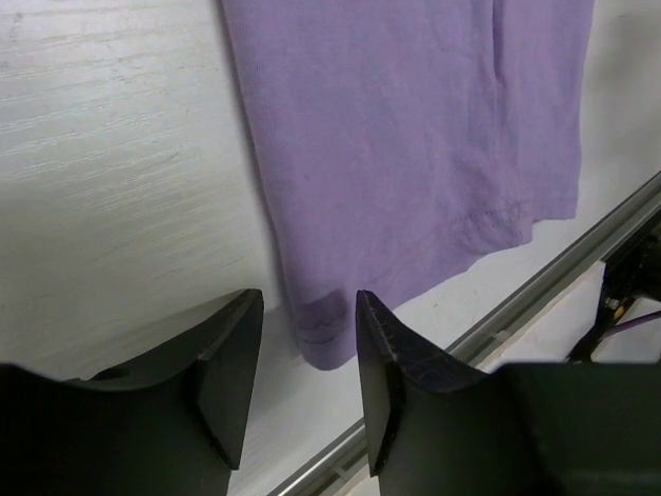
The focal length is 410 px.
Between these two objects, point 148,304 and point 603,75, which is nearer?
point 148,304

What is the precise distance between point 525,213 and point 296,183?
154mm

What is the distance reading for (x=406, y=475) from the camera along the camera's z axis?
0.072m

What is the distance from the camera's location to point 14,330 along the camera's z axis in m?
0.104

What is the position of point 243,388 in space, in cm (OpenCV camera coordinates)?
(-2.6, 4.2, 12.2)

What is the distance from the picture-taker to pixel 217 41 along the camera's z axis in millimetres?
117

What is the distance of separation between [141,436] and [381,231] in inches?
5.24

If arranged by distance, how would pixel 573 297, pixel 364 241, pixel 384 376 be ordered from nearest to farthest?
pixel 384 376
pixel 364 241
pixel 573 297

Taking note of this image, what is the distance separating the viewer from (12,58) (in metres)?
0.090

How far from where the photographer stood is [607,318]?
403mm

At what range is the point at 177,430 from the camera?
0.225ft

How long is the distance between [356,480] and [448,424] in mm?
187

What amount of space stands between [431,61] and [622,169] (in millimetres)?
270

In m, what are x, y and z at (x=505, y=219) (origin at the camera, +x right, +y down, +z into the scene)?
(0.094, -0.015, 0.223)

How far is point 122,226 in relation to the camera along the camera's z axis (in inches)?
4.47

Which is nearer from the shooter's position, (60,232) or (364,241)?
(60,232)

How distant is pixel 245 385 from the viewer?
0.126m

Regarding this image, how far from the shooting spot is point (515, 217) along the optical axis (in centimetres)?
22.8

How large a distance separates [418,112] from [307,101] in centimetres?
5.7

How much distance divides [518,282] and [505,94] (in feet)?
0.433

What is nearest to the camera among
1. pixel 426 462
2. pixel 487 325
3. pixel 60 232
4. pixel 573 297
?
pixel 426 462

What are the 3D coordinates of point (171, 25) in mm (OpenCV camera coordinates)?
(-42, -59, 108)

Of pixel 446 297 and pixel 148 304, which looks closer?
pixel 148 304
